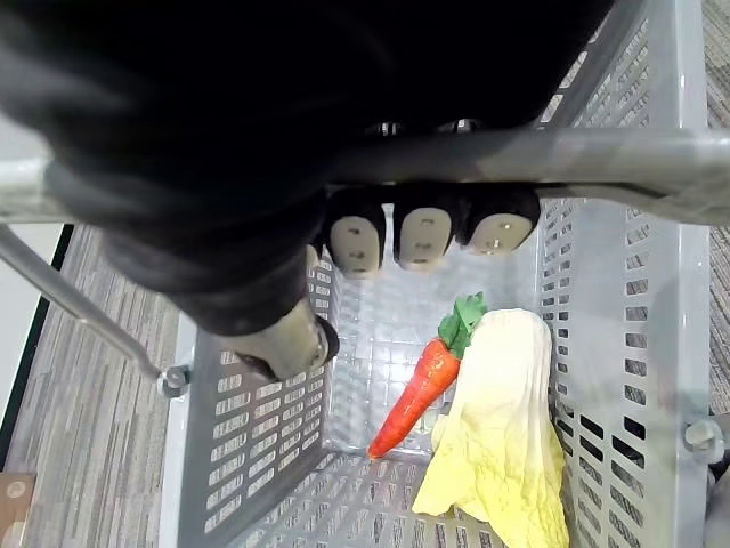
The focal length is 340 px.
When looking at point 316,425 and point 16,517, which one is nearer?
point 316,425

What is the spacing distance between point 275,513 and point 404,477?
11.0 centimetres

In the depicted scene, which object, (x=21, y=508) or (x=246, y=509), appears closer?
(x=246, y=509)

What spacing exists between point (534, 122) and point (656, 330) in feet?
0.482

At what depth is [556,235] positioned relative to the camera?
0.963 ft

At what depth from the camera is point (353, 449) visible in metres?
0.349

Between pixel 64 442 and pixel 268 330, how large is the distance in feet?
4.595

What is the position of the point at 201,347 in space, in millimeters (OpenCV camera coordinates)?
(-91, 35, 202)

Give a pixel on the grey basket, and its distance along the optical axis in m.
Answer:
[257,458], 0.254 m

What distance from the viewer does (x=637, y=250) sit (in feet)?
0.587

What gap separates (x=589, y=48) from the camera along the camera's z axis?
0.211 meters

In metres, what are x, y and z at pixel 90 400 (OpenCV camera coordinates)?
(-0.827, 0.352, 1.069)

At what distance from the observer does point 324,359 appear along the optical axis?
11.4 centimetres

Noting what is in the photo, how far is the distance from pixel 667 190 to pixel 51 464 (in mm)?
1516

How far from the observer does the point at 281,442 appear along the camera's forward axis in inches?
11.09

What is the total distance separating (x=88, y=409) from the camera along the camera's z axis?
1057mm

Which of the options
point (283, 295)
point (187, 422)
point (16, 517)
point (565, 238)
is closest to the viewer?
point (283, 295)

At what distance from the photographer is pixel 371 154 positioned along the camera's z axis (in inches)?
2.96
